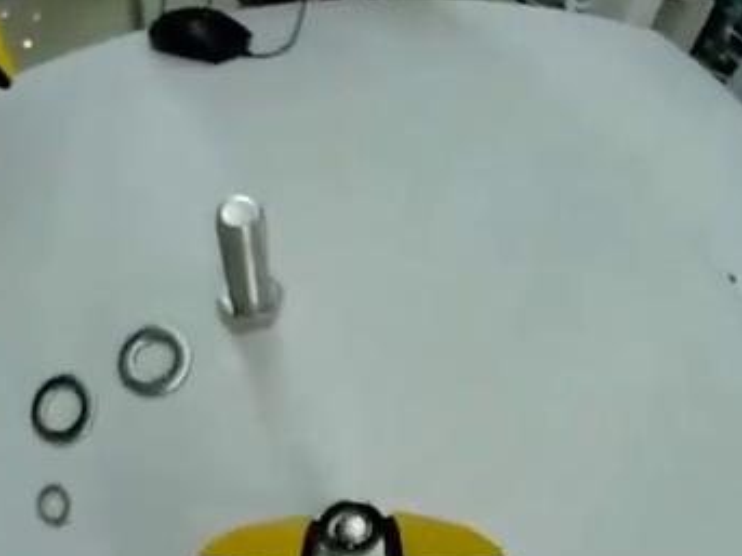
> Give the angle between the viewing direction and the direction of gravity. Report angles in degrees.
37
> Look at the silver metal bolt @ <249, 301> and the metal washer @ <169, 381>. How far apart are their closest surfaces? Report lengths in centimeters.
2.3
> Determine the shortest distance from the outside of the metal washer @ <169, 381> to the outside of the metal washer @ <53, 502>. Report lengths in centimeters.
5.9
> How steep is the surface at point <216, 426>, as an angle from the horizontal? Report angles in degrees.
0
